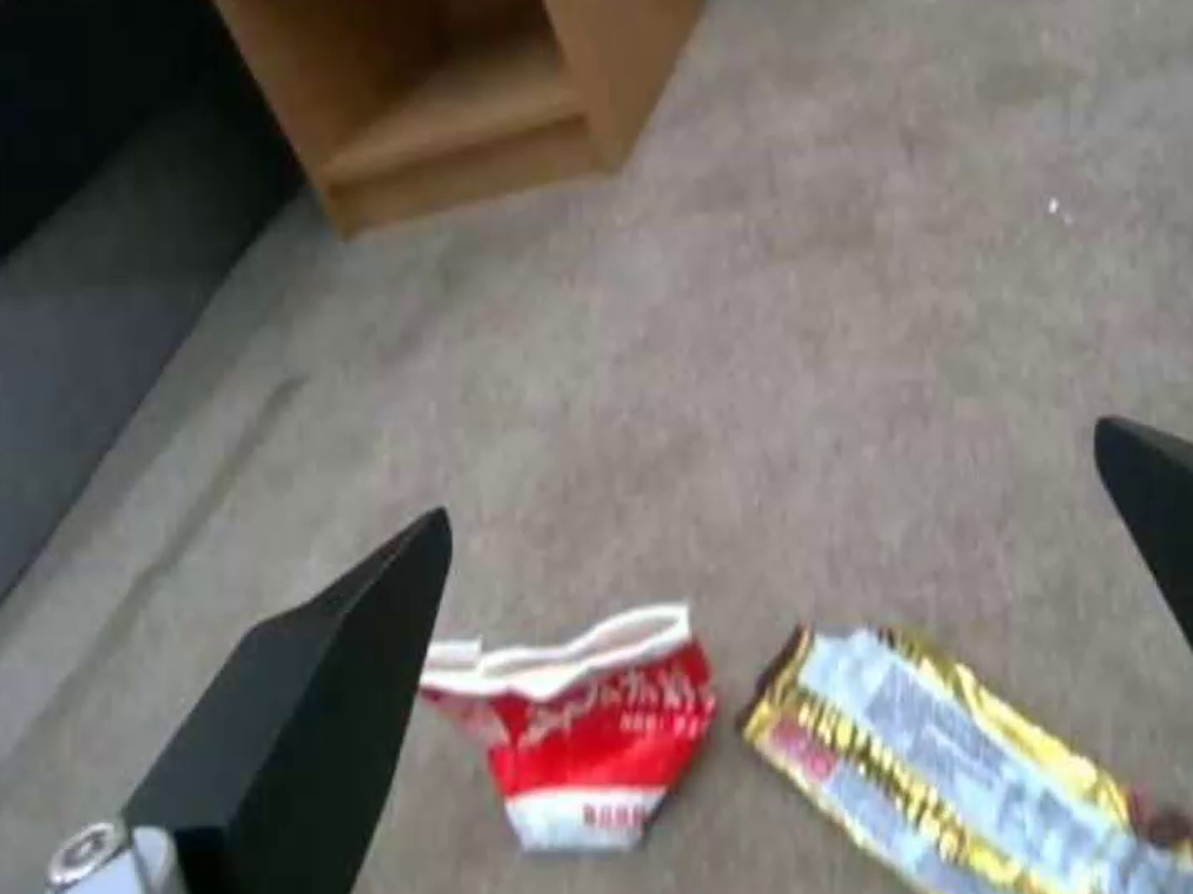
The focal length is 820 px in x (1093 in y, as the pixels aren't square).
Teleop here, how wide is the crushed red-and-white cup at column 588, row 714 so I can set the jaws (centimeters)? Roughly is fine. 8 centimeters
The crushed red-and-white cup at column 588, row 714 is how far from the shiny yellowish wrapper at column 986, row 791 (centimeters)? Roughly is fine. 18 centimeters
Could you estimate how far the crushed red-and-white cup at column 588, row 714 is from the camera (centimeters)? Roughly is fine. 38 centimeters
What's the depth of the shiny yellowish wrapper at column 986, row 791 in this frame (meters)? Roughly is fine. 0.32 meters
